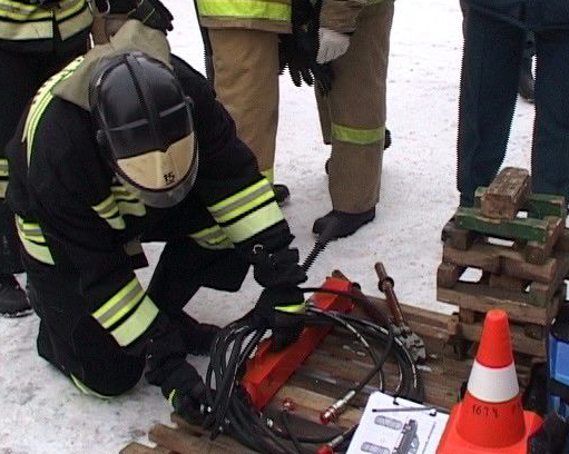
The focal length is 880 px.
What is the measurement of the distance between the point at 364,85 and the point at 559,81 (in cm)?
91

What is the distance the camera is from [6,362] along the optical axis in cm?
332

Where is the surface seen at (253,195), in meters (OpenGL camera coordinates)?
(-0.10, 0.10, -2.92)

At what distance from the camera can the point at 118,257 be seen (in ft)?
9.06

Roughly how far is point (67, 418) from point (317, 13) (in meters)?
2.02

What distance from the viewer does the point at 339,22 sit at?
3.64 metres

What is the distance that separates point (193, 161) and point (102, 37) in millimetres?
1762

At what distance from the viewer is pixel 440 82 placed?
6306mm

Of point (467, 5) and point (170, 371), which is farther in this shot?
point (467, 5)

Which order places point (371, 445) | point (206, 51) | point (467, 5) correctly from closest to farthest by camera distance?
point (371, 445) → point (467, 5) → point (206, 51)

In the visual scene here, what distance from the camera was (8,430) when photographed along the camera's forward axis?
9.62 feet

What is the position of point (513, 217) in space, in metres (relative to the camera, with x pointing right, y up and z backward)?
(0.73, 0.03, -2.83)

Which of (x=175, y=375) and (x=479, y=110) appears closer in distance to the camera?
(x=175, y=375)

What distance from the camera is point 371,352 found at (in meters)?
3.02

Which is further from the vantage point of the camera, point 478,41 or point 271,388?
point 478,41

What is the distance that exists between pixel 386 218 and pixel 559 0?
4.61 ft

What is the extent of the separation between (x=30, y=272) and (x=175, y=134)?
90 cm

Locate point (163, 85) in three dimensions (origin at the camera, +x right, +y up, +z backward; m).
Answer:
(-0.34, 0.39, -2.48)

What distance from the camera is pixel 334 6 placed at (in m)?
3.62

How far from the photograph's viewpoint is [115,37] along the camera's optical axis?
2.76 m

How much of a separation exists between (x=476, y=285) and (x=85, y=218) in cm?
128

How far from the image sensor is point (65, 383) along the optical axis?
318cm

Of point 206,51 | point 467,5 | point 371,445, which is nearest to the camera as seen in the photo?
point 371,445
